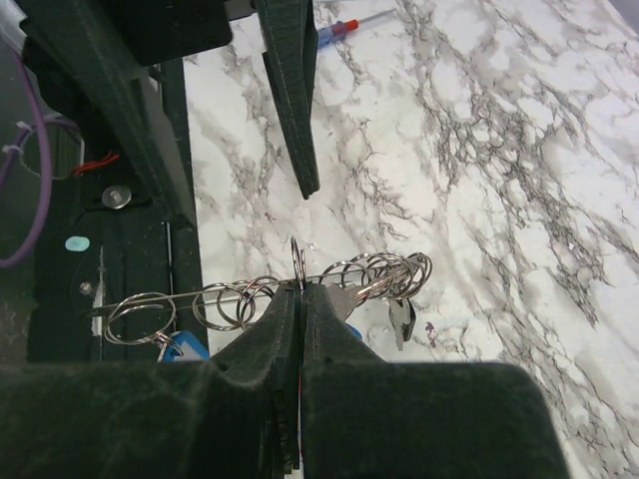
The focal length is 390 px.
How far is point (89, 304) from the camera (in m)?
0.365
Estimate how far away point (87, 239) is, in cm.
39.2
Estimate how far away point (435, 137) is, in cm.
49.0
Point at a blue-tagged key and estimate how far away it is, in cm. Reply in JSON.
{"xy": [185, 348], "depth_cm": 35.4}
